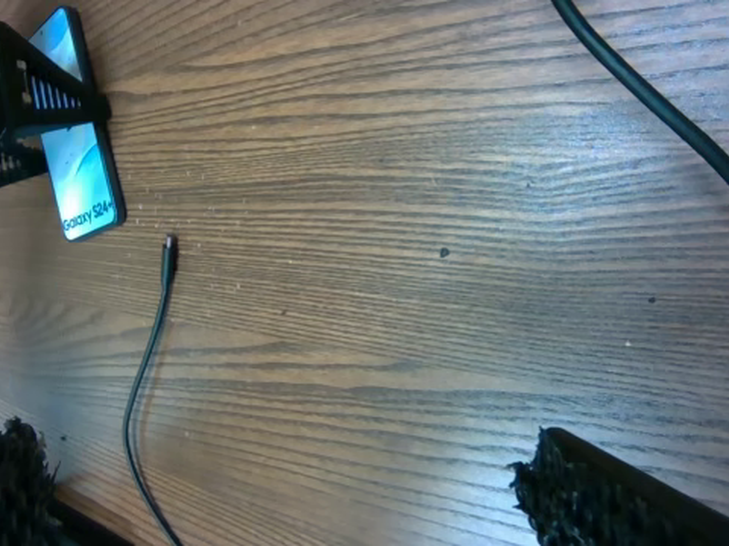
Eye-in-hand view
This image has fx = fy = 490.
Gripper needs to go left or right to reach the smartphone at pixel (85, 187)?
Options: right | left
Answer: left
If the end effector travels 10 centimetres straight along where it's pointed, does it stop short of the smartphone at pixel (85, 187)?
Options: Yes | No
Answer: Yes
